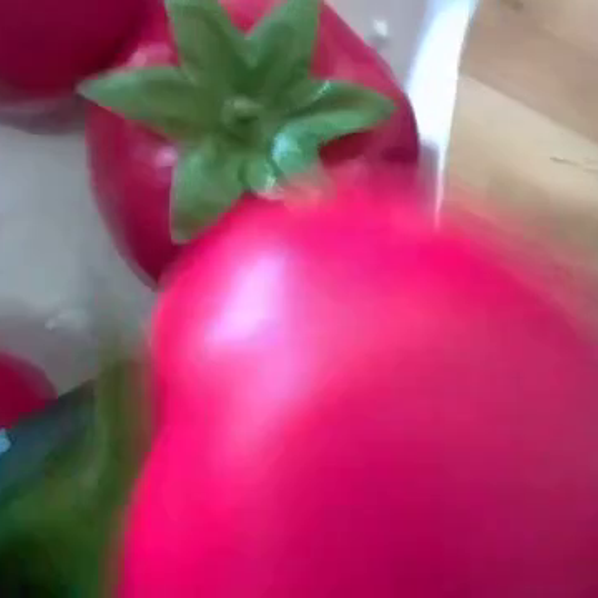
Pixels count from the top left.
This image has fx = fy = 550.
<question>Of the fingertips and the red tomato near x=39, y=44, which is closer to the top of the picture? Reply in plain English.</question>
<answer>The red tomato near x=39, y=44 is closer to the top edge than the fingertips.</answer>
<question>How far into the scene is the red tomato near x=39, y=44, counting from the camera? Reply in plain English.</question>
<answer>118 millimeters or so.</answer>
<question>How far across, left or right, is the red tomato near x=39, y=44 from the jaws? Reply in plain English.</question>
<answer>63 millimeters to the left.</answer>
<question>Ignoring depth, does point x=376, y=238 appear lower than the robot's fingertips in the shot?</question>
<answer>No.</answer>
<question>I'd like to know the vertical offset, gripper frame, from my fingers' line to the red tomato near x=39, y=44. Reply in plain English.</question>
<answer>About 67 millimeters up.</answer>
